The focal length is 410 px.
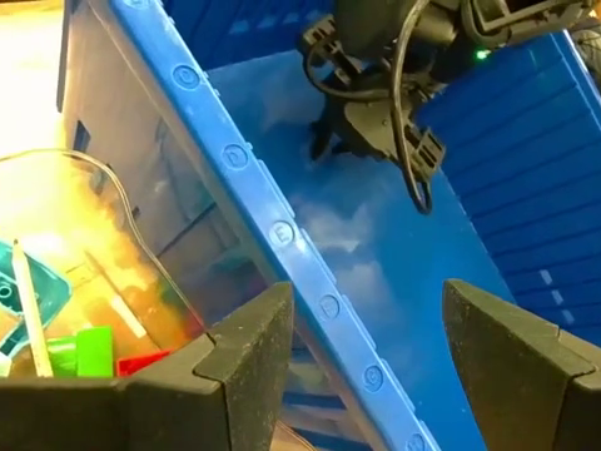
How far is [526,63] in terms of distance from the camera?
1.183 ft

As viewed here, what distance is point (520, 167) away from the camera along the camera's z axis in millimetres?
397

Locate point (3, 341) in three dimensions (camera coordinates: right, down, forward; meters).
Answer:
(-0.166, 0.065, 0.239)

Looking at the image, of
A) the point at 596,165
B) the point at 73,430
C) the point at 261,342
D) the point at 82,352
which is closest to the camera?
the point at 73,430

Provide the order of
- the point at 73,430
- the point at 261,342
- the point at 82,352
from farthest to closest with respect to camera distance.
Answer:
1. the point at 82,352
2. the point at 261,342
3. the point at 73,430

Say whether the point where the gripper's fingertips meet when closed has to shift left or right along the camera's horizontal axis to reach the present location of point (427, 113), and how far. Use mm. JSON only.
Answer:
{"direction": "right", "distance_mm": 126}

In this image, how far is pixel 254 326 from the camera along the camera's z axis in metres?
0.077

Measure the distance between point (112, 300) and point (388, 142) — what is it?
0.226 meters

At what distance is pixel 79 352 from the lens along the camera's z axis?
0.798 ft

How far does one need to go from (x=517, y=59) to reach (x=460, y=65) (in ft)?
0.402

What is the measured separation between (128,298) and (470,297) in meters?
0.264

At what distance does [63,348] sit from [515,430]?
24.9 cm

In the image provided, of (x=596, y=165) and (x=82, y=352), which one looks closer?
(x=82, y=352)

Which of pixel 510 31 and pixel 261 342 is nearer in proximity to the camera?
pixel 261 342

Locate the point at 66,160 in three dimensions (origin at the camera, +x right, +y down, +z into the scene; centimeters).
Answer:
(-16.8, -4.6, 30.6)

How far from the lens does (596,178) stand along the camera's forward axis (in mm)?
349

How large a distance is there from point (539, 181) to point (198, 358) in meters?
0.417

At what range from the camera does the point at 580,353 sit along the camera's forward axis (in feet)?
0.199

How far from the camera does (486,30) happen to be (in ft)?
0.818

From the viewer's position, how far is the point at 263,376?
7.6 cm

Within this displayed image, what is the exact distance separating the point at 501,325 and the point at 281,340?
0.148 ft

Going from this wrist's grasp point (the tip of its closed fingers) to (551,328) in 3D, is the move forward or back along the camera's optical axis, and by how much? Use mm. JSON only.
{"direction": "back", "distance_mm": 38}

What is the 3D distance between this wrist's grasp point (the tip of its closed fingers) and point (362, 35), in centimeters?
20.4

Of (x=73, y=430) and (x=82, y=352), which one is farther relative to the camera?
(x=82, y=352)

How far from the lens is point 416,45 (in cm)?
26.4

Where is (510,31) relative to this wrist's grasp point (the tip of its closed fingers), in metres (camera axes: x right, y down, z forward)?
(0.117, -0.146, 0.143)

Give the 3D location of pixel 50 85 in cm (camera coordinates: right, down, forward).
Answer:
(-18.5, -10.4, 31.6)
